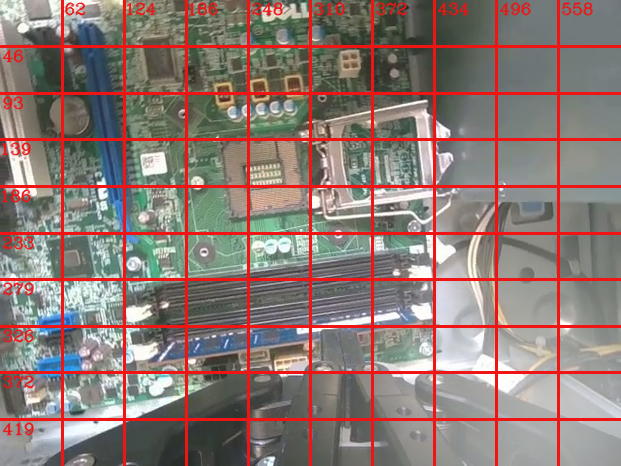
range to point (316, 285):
8.4 in
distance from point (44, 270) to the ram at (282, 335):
5.4 in
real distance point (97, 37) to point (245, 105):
3.2 in
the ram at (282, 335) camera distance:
7.8 in
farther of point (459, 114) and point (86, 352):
Point (86, 352)
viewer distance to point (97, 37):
7.5 in
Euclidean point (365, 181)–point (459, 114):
2.3 in
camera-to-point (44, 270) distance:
8.2 in
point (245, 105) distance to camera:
7.8 in
